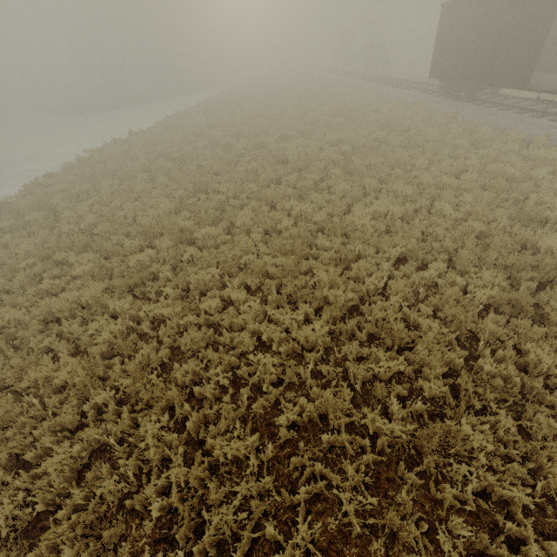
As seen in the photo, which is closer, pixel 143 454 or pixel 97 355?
pixel 143 454

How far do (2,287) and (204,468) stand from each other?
345 inches

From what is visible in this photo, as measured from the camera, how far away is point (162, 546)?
3699 mm

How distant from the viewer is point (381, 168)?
11.2 m

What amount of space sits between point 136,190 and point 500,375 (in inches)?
577

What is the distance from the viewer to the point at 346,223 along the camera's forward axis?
324 inches

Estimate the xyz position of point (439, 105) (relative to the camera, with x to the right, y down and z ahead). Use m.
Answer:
(10.20, -10.91, 17.59)

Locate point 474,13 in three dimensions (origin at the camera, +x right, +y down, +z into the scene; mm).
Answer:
(10317, -13931, 14641)

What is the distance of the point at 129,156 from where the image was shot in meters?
18.0

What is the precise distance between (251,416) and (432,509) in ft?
9.29

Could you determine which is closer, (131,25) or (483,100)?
(483,100)

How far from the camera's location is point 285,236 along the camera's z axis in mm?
8484

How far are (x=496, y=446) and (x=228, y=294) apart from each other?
5.66 m

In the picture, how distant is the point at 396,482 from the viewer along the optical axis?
3910 mm

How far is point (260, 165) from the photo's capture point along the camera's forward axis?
1380 centimetres

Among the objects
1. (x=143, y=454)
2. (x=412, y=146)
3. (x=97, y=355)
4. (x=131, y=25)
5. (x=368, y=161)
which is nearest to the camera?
(x=143, y=454)

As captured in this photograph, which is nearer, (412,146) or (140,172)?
(412,146)

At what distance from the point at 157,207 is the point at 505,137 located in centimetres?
1599

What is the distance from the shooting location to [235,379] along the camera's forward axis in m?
5.45

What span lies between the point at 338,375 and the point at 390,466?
1581 mm

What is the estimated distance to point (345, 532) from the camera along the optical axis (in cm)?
359

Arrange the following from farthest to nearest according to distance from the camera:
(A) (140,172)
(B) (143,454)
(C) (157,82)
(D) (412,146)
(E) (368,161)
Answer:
(C) (157,82) > (A) (140,172) > (D) (412,146) > (E) (368,161) > (B) (143,454)
